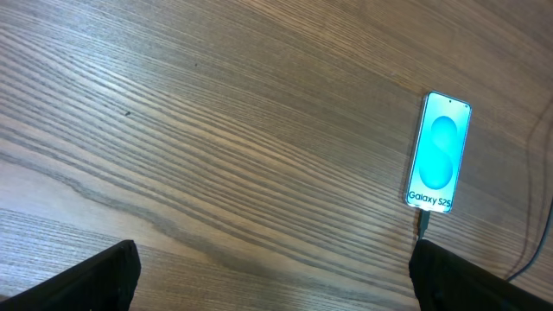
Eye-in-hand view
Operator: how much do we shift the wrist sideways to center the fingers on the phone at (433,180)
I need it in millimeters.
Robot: 196 mm right, roughly.
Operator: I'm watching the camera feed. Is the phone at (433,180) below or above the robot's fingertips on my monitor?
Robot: The phone at (433,180) appears above the robot's fingertips in the photo.
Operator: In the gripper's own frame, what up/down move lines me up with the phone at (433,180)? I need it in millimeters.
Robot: You'd move 109 mm down.
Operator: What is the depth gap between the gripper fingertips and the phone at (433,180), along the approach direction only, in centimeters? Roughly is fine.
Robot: 23 cm more.
